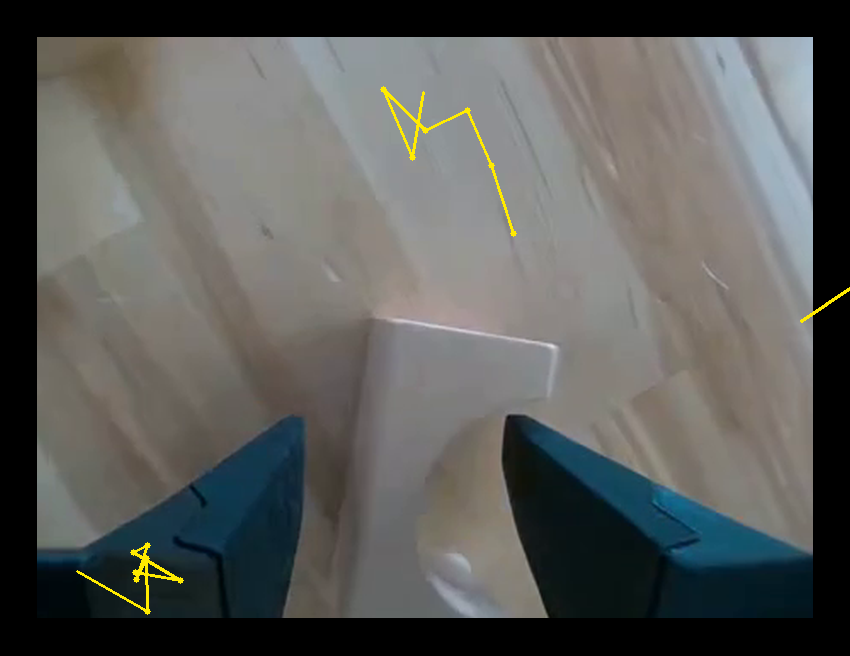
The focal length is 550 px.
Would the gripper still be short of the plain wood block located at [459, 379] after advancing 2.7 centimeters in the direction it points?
No.
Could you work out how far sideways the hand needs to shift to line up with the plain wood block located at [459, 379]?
1.1 centimeters to the right.
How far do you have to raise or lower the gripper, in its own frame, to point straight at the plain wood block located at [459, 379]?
0.7 centimeters up.
